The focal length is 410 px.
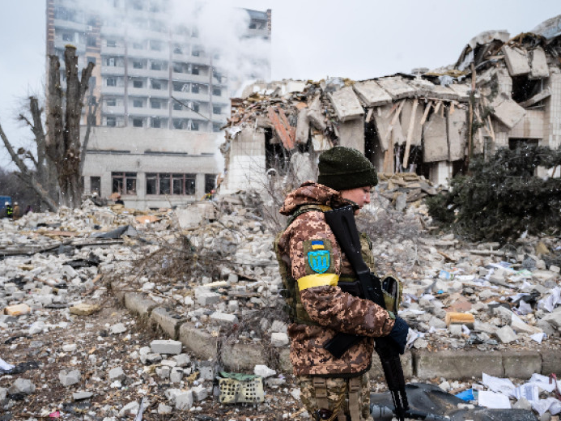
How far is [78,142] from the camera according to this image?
15.7 metres

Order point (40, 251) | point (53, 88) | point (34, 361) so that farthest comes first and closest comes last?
1. point (53, 88)
2. point (40, 251)
3. point (34, 361)

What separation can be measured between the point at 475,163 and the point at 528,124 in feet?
30.0

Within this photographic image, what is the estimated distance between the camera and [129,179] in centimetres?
2900

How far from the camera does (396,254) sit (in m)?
5.80

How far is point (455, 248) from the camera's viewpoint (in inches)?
266

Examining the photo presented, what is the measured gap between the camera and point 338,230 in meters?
1.68

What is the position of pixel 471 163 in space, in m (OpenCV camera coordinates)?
(3.26, -0.81, 7.04)

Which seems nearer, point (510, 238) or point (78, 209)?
point (510, 238)

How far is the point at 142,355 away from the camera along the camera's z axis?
357 cm

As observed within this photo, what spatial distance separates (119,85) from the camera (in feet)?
170

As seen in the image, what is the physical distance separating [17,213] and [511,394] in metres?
27.0

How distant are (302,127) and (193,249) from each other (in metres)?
7.37

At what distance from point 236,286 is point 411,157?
10.3 m

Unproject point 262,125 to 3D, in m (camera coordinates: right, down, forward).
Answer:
(-0.52, -2.48, 12.01)

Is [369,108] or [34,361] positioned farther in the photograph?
[369,108]

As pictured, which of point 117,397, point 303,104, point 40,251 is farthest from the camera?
point 303,104

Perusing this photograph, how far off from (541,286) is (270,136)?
9413 mm

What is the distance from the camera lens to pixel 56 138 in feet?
48.7

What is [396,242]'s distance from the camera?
6527 millimetres

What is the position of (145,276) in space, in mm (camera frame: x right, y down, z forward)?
(-1794, 876, 5484)

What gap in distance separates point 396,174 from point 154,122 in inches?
1788

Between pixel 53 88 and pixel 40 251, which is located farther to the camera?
pixel 53 88
